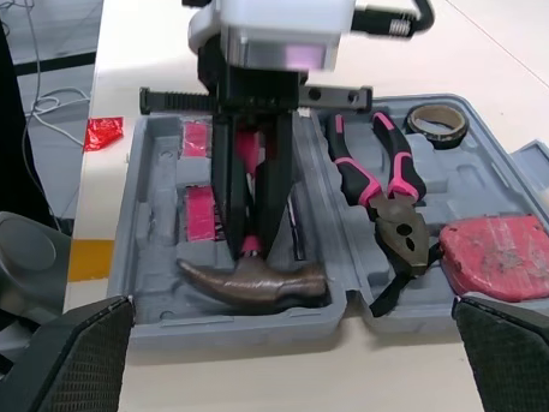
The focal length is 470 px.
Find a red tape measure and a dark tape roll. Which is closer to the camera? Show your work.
Red tape measure: at (502, 252), depth: about 24.2 cm
Dark tape roll: at (430, 118), depth: about 33.8 cm
Depths: 24.2 < 33.8
Closer: red tape measure
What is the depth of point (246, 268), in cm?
23.3
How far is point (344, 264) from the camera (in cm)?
24.3
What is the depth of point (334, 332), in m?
0.231
